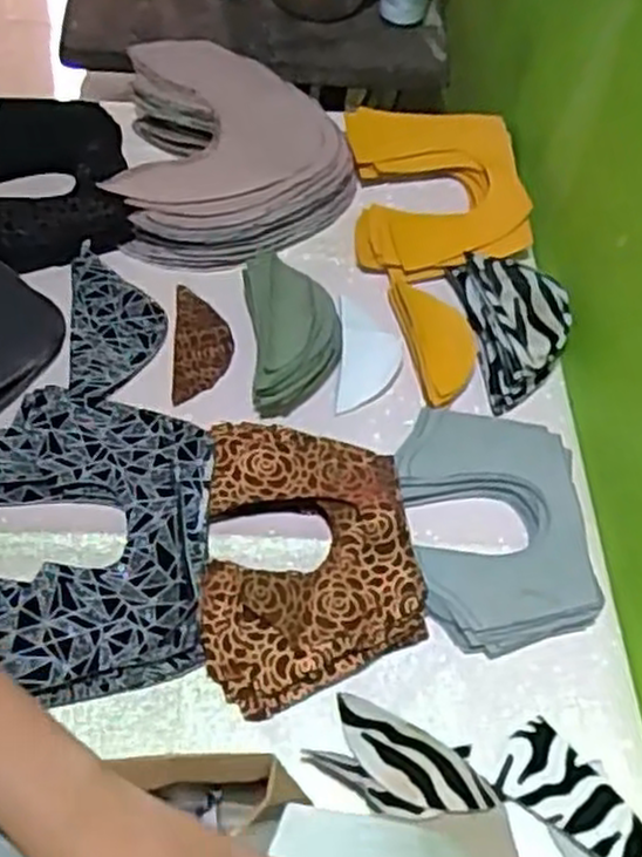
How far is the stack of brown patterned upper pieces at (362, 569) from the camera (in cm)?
56.0
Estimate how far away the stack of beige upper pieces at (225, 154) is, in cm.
73.9
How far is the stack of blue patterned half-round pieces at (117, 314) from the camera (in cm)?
66.8
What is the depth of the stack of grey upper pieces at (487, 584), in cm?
57.8
